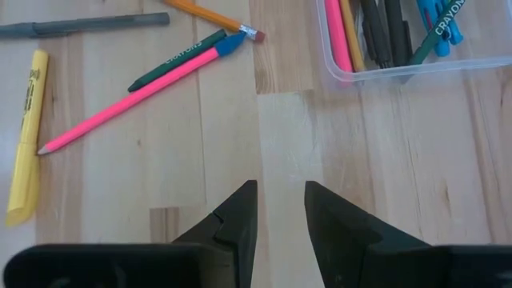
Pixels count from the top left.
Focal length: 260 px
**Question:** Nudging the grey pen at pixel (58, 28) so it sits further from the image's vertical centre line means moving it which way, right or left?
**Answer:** Left

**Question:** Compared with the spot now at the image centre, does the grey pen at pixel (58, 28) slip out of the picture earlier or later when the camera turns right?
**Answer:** Earlier

